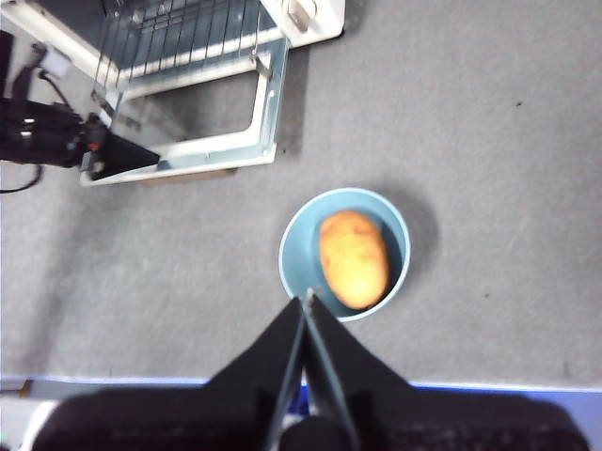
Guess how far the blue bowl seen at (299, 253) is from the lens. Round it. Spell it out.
Forty-one centimetres
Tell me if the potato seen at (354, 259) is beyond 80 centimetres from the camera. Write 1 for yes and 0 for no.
0
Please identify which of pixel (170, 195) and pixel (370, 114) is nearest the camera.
Pixel (370, 114)
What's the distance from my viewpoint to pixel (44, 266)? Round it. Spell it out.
Sixty centimetres
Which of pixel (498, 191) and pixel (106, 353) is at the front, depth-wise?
Pixel (498, 191)
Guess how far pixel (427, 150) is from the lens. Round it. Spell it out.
Forty-three centimetres
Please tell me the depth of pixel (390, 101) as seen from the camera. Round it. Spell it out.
Forty-six centimetres
